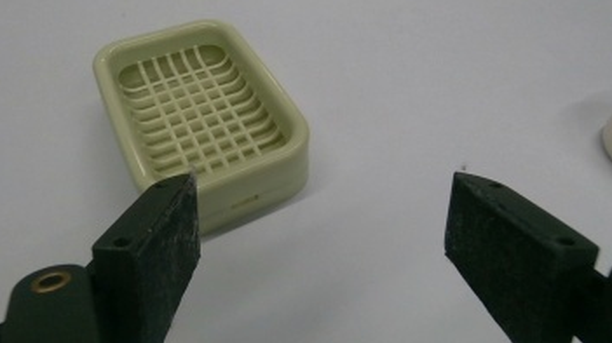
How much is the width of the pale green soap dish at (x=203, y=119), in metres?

approximately 0.084 metres

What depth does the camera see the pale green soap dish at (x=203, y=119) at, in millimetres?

approximately 203 millimetres

